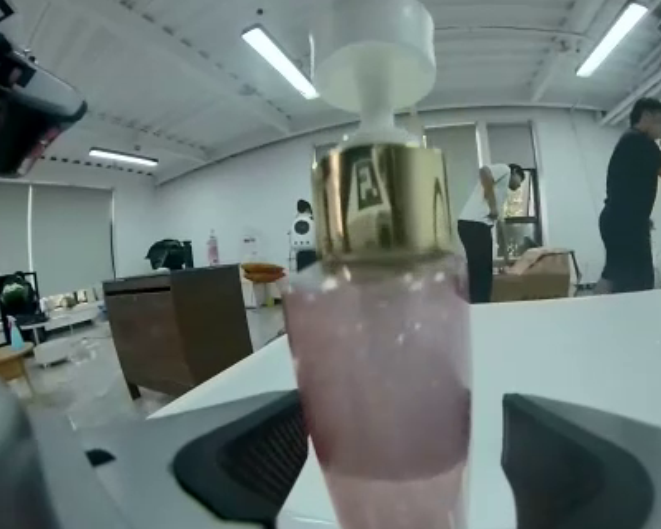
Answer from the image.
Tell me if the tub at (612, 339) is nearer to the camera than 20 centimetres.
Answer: nope
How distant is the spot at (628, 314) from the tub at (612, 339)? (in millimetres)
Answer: Estimated: 177 millimetres.
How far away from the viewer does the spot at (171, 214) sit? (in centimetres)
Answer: 538.0 centimetres from the camera.
